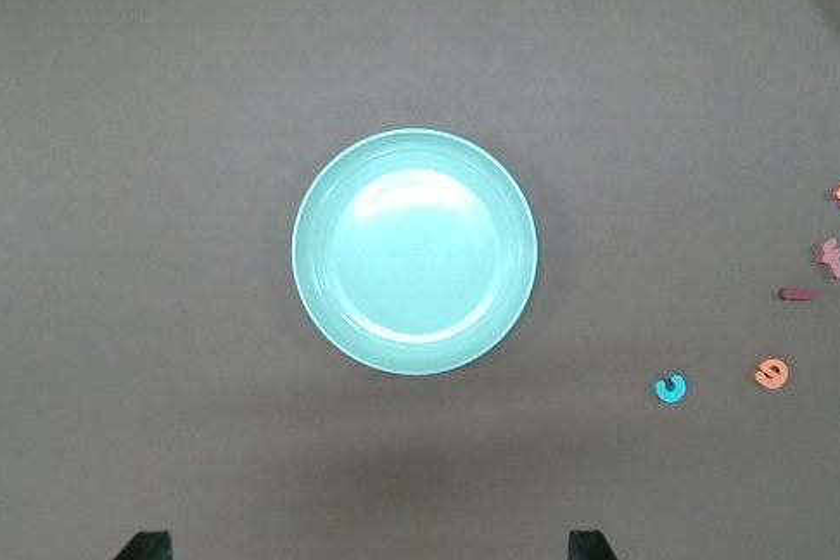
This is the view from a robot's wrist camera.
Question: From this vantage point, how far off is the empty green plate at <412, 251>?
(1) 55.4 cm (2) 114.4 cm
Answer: (1) 55.4 cm

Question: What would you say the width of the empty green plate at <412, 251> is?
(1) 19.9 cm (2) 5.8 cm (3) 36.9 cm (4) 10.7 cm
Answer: (1) 19.9 cm

